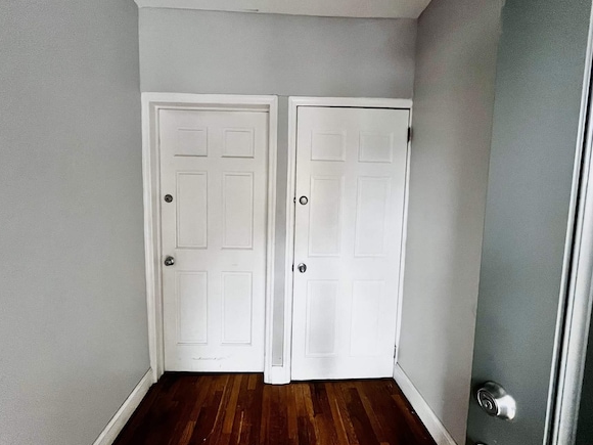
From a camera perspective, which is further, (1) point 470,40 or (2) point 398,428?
(2) point 398,428

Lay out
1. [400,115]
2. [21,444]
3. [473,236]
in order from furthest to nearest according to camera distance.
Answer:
1. [400,115]
2. [473,236]
3. [21,444]

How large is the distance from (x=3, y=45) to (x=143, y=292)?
5.13ft

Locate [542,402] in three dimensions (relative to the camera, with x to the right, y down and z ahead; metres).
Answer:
(0.37, 0.27, 0.49)

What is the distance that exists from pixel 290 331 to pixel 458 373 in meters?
1.10

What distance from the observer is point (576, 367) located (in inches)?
17.8

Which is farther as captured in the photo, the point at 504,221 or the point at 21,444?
the point at 21,444

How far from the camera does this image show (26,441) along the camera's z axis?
1.16 meters

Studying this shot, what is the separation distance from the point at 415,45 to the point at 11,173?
2350 millimetres

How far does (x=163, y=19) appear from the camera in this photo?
204cm

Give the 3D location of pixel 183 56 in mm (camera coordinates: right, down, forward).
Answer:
(-754, -1102, 2077)

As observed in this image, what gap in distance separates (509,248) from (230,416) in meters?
1.99

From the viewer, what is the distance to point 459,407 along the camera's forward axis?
1.61 meters

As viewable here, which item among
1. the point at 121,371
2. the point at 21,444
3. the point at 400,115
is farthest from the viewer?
the point at 400,115

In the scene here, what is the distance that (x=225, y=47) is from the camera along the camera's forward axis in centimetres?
208

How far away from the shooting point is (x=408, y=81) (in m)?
2.19

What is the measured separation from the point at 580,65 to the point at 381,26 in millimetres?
2034

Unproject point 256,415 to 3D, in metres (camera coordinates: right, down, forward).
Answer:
(-0.26, 1.22, 1.99)

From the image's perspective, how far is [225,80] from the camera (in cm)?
211

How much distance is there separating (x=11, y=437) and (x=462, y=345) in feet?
6.26

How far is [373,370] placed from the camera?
2.41 metres

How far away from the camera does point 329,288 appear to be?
2317 millimetres

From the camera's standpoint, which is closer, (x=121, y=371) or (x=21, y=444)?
(x=21, y=444)
